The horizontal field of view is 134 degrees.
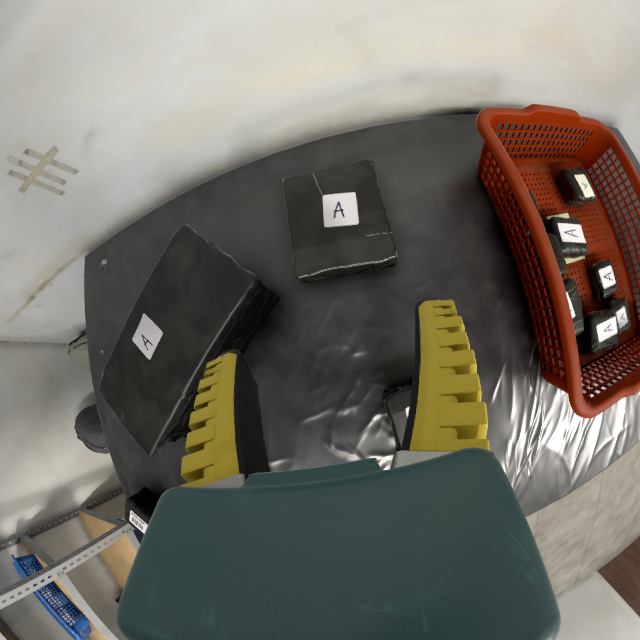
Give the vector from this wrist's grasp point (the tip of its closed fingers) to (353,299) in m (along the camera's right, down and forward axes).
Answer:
(0.037, -0.042, 0.203)

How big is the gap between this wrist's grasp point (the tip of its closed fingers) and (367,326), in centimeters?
20.4

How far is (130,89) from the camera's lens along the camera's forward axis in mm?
182

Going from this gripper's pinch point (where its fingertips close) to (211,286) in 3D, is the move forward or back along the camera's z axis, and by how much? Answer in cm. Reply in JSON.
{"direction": "forward", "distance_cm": 12.4}

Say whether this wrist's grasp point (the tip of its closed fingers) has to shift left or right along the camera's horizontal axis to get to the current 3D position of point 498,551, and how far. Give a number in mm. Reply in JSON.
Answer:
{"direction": "right", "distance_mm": 20}

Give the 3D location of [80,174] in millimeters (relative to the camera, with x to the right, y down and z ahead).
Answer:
(-371, -225, 263)

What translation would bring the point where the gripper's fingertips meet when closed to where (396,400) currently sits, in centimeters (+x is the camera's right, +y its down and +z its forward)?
(7.7, 7.1, 13.9)

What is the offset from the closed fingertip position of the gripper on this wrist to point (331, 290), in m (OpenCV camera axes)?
(0.009, -0.054, 0.209)

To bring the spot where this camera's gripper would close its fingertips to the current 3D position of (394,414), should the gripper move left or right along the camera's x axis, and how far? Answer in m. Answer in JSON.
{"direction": "right", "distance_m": 0.076}

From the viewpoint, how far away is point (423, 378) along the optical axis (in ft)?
0.261

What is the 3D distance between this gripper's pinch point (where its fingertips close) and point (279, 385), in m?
0.228

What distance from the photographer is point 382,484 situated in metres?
0.041

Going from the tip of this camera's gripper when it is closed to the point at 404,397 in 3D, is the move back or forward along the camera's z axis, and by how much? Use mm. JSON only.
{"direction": "forward", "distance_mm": 138}

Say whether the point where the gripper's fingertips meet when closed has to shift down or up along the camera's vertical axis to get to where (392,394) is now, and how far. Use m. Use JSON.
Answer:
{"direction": "down", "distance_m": 0.065}

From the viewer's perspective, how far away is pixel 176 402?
0.261 metres

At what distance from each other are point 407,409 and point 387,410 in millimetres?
22

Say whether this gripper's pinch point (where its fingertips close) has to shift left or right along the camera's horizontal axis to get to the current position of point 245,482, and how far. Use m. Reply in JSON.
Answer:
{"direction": "left", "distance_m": 0.025}

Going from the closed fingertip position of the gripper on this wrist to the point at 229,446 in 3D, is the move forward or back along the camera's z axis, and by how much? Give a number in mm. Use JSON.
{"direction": "back", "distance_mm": 63}

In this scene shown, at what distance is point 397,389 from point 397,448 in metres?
0.070
